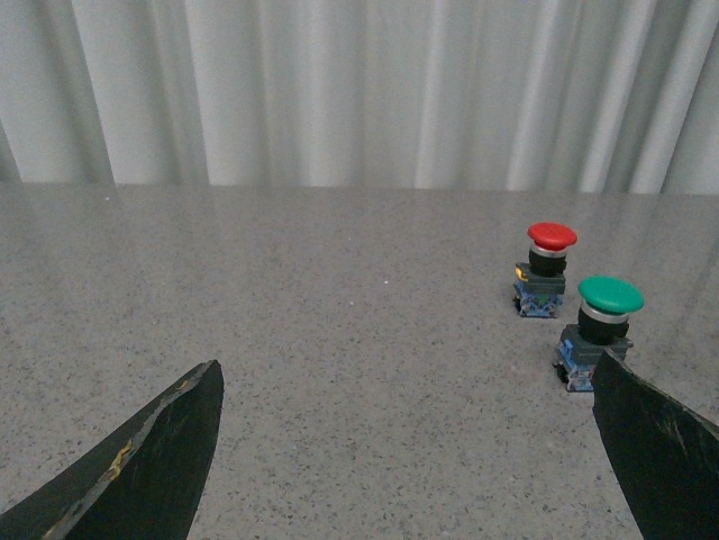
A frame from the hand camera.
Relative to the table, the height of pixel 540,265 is 4.9 centimeters.
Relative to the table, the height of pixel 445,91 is 14.2 centimeters.
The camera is 22.0 centimeters above the table.
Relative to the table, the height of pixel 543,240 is 7.3 centimeters.
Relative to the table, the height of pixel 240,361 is 0.0 centimeters.
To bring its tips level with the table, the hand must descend 15.2 centimeters.
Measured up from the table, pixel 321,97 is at 13.3 centimeters.
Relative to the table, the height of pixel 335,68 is 16.9 centimeters.
